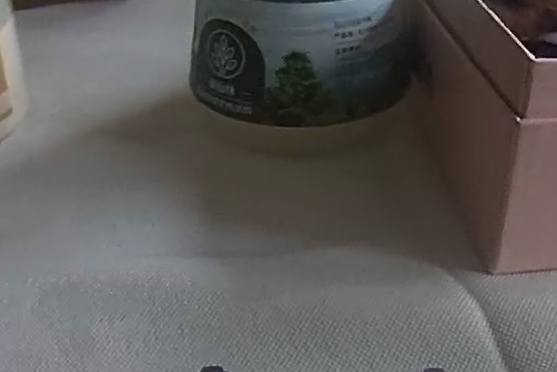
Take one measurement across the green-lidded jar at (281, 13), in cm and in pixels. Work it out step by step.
Actual size ≈ 7.5 cm
Edge pixels: (194, 13), (407, 13)
Size in pixels = 407 - 194 = 213 px
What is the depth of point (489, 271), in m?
0.21
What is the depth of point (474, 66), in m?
0.21
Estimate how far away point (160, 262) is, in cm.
21.4
